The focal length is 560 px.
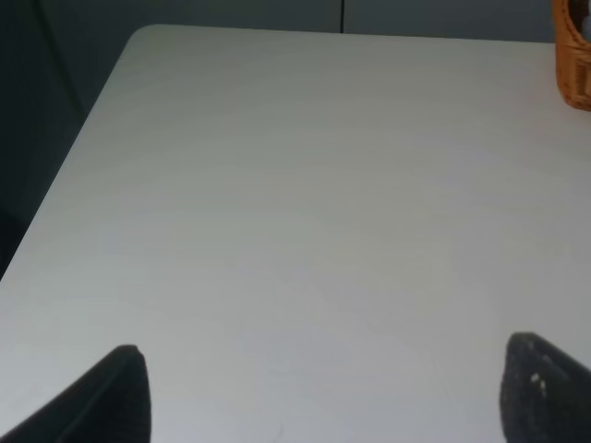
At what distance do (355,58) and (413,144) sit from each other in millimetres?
144

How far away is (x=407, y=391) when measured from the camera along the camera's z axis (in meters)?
0.381

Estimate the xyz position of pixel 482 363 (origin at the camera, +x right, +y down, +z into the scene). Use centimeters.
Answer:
(13.1, 10.1, 39.5)

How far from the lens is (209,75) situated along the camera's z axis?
0.601m

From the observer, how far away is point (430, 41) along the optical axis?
2.120 ft

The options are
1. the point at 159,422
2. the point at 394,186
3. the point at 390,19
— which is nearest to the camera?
the point at 159,422

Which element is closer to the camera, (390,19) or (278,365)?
(278,365)

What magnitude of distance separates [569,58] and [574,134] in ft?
0.237

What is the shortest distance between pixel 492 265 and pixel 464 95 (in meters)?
0.214

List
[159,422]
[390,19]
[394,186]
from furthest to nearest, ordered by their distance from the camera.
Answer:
1. [390,19]
2. [394,186]
3. [159,422]

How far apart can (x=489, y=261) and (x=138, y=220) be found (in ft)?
0.948

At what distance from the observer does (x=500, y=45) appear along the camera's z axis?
2.102ft

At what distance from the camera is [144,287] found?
0.431m

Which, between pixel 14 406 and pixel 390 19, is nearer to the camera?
pixel 14 406

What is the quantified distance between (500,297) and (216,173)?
0.856 feet

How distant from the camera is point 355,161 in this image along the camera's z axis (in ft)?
1.707

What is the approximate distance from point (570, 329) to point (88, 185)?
1.335 ft

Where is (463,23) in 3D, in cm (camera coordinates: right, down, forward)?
(20.8, -24.0, 69.9)

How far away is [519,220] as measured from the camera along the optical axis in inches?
18.89

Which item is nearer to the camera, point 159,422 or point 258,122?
point 159,422

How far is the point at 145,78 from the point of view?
1.952 ft

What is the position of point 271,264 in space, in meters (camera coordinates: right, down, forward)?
(-0.018, 0.037, 0.445)

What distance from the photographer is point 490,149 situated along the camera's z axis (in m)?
0.533
